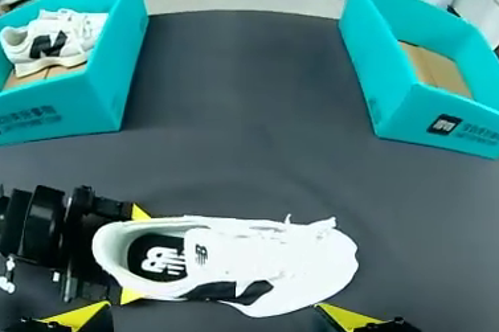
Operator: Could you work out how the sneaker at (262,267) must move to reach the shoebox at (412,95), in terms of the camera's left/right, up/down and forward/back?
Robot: 21.7 cm to the right / 20.7 cm up / 1.9 cm forward
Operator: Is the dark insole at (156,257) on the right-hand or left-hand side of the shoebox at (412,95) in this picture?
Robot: left
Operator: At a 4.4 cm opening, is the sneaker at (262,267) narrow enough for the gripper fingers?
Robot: no
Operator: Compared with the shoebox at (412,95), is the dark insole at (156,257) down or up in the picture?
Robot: down
